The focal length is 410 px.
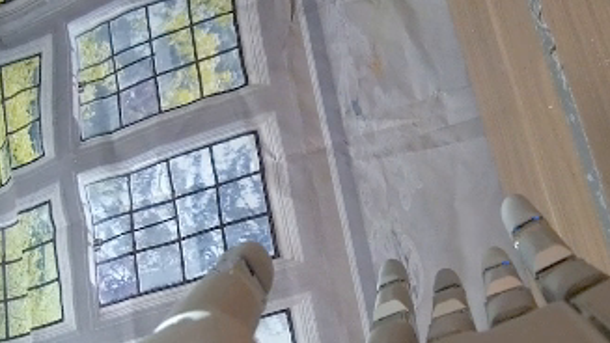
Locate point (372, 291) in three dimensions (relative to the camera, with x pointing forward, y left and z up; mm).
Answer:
(498, -84, -138)

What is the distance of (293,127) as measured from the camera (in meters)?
0.588

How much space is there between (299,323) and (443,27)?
1.338 feet

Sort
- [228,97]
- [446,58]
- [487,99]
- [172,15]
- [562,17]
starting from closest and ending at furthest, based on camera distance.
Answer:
[562,17] < [487,99] < [446,58] < [228,97] < [172,15]

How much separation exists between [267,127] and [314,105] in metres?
0.070

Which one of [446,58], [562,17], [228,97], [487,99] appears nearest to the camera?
[562,17]

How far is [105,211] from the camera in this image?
0.652m

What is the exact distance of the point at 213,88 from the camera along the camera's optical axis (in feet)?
2.098

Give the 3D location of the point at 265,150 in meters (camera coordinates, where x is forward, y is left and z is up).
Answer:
(0.591, 0.048, 0.024)

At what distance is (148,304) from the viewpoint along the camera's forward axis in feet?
1.930

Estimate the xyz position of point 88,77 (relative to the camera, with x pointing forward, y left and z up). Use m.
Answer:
(0.726, 0.314, 0.123)

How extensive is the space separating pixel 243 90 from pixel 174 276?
9.93 inches

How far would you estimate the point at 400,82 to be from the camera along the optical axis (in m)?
0.563

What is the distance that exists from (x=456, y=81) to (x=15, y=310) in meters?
0.726

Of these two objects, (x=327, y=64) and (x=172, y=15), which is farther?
(x=172, y=15)

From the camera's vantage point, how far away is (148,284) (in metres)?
0.597

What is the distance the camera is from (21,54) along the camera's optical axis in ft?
2.597

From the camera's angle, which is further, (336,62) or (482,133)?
(336,62)

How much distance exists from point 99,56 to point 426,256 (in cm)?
56.5

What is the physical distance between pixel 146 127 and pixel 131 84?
2.78 inches

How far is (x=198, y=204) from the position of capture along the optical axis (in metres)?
0.601

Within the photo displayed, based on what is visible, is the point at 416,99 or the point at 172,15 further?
the point at 172,15

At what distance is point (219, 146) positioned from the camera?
0.613 m
